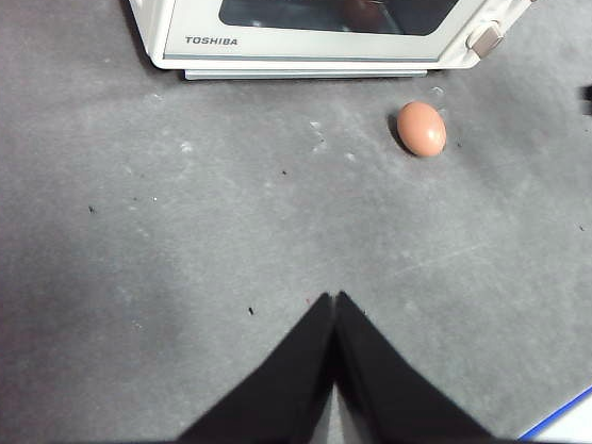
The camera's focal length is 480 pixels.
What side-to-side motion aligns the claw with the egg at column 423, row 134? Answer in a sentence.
The lateral move that lines the hand up with the egg at column 423, row 134 is 8.4 centimeters to the right.
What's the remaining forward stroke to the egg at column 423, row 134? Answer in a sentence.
In the pointing direction, the distance still to close between the jaws and the egg at column 423, row 134 is 35.0 centimeters.
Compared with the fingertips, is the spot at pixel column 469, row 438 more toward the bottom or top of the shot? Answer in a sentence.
The spot at pixel column 469, row 438 is nearer the bottom of the shot than the fingertips.
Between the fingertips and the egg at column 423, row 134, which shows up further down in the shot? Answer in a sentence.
The fingertips are further down in the shot.
